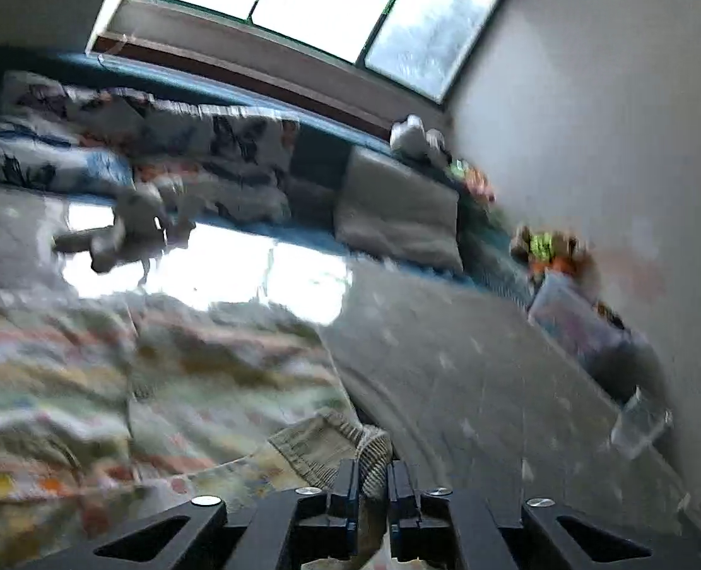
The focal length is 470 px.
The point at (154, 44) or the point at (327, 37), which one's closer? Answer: point at (154, 44)
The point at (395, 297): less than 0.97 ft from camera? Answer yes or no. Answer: No.
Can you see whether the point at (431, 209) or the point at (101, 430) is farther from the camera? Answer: point at (431, 209)
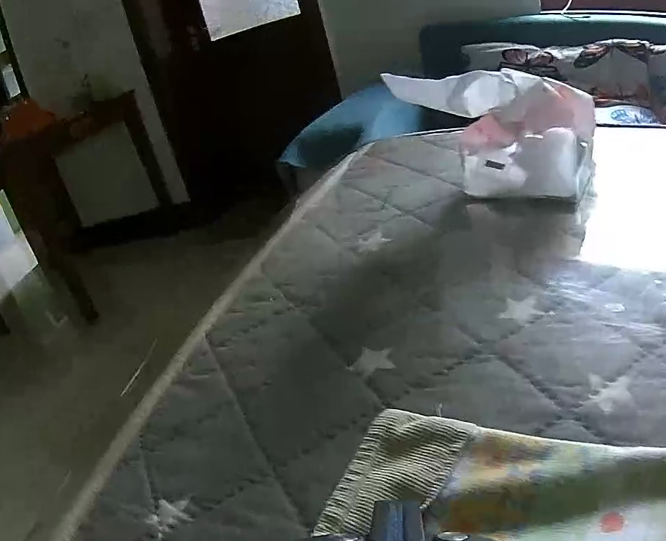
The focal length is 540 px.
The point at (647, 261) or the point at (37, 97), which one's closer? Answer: point at (647, 261)
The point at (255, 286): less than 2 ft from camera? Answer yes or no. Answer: Yes.
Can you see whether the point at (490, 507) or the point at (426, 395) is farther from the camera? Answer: point at (426, 395)
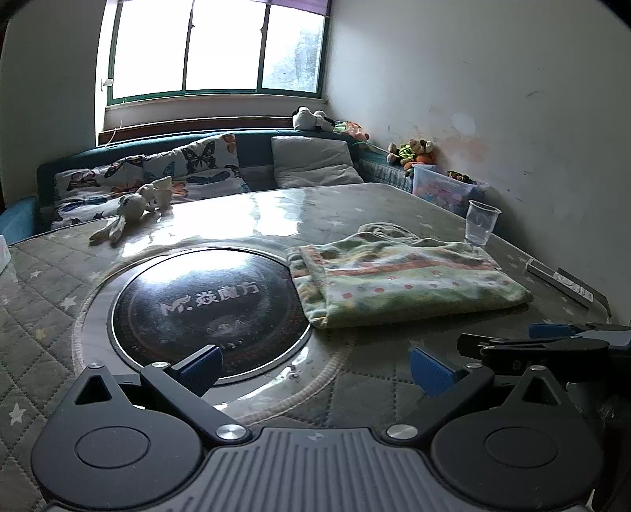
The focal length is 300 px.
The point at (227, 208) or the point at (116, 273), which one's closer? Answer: point at (116, 273)
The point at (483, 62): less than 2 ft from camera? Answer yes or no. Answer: No.
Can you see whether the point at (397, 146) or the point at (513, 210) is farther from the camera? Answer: point at (397, 146)
